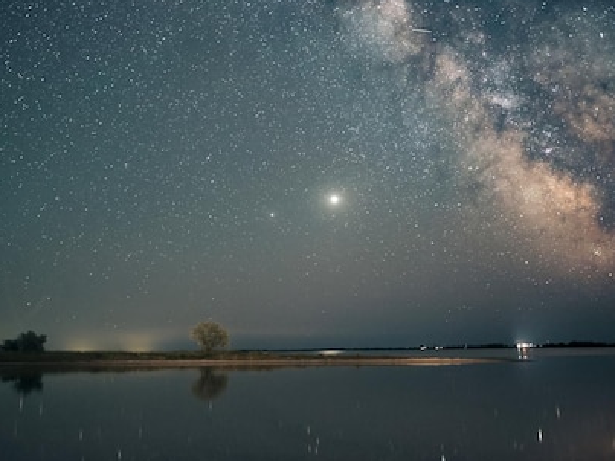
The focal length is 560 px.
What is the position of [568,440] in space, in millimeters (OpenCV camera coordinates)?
(9506, 7678, 19959)

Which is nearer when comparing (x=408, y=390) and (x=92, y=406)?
(x=92, y=406)

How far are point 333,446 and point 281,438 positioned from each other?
92.7 inches

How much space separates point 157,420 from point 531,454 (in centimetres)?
1581

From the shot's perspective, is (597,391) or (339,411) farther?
(597,391)

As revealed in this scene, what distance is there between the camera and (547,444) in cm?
1917

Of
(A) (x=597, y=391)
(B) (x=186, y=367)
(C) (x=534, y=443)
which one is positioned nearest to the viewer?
(C) (x=534, y=443)

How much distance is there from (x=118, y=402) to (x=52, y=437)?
1146 centimetres

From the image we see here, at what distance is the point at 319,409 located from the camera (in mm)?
29097

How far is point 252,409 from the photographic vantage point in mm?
28579

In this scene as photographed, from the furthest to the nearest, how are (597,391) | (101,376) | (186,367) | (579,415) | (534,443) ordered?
1. (186,367)
2. (101,376)
3. (597,391)
4. (579,415)
5. (534,443)

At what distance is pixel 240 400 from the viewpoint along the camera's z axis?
32.6 meters

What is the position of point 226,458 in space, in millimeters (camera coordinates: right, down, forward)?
(-2499, 7104, 17263)

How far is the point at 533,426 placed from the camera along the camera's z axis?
2323 cm

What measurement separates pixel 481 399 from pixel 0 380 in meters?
39.4

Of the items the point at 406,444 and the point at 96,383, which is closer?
the point at 406,444

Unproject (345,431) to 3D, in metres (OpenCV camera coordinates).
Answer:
(1.55, 8.17, 22.47)

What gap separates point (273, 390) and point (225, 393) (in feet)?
13.4

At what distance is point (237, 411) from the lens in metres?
28.0

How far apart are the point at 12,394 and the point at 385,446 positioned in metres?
27.8

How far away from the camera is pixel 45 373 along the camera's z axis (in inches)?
2311

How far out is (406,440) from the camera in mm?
20544

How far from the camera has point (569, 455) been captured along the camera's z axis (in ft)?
57.1
